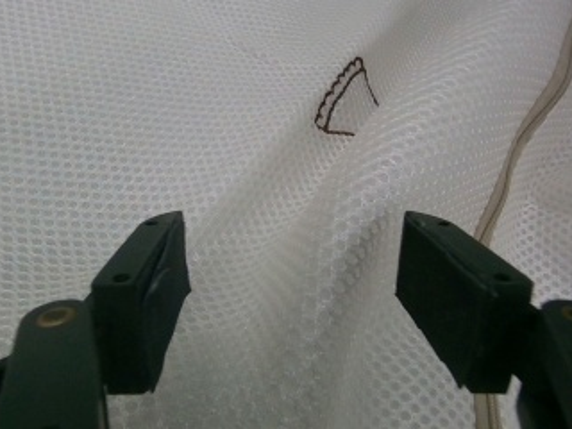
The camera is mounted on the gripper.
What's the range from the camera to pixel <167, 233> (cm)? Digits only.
8.7

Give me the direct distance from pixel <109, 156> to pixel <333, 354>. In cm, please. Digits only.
11.5

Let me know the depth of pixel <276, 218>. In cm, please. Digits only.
16.6

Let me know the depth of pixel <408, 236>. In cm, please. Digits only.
9.9

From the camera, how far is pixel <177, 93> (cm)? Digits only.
17.7

